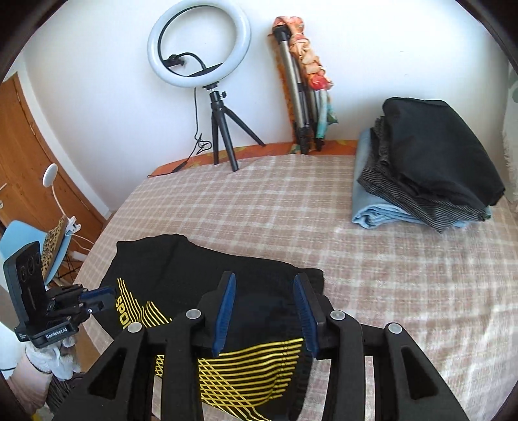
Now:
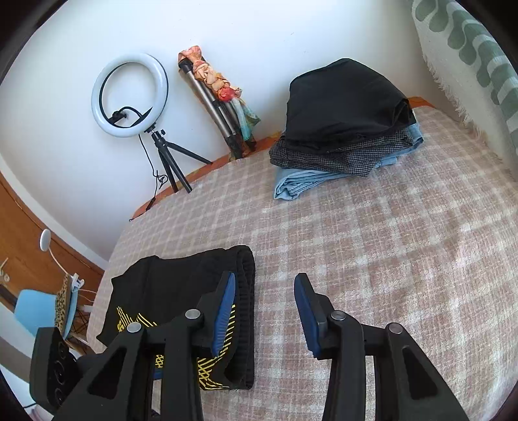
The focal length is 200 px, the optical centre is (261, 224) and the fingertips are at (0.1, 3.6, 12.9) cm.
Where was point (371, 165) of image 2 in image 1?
[448, 224]
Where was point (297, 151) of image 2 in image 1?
[395, 184]
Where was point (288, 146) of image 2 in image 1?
[388, 175]
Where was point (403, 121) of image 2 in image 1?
[493, 203]
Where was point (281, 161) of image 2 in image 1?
[371, 185]
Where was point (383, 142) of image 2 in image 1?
[466, 209]
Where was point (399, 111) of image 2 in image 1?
[497, 197]
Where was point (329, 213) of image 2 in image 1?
[404, 258]
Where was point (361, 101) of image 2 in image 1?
[463, 163]
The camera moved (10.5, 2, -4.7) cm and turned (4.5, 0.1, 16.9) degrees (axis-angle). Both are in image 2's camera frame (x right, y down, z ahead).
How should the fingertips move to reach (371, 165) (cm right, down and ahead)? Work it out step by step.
Same point in image 1: (448, 224)
Lens distortion: too large to triangulate
Depth by eye ≈ 23.8 cm
Right of the camera ≈ 15.3 cm
Down from the camera ≈ -8.2 cm
Offset = (right, down, depth) - fingertips = (15.3, -8.2, 23.8) - (0.1, 3.6, 12.9) = (15.2, -11.8, 10.9) cm
If I closed now, would that point be between the fingertips? no
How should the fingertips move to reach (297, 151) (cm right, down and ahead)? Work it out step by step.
Same point in image 1: (395, 184)
Lens distortion: too large to triangulate
Depth by eye ≈ 27.8 cm
Right of the camera ≈ 5.4 cm
Down from the camera ≈ -10.7 cm
Offset = (right, down, depth) - fingertips = (5.4, -10.7, 27.8) - (0.1, 3.6, 12.9) = (5.3, -14.3, 14.9) cm
If I closed now, would that point be between the fingertips? no
